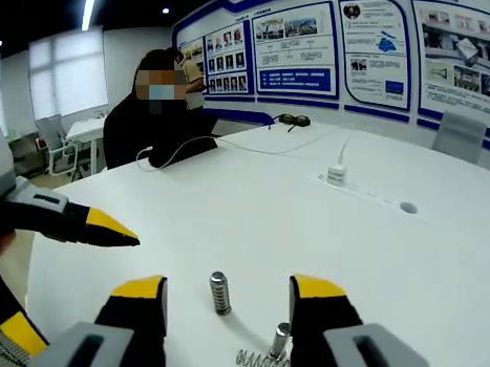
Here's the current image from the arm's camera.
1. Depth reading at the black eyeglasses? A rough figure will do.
roughly 96 centimeters
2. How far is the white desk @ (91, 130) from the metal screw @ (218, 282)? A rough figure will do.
roughly 198 centimeters
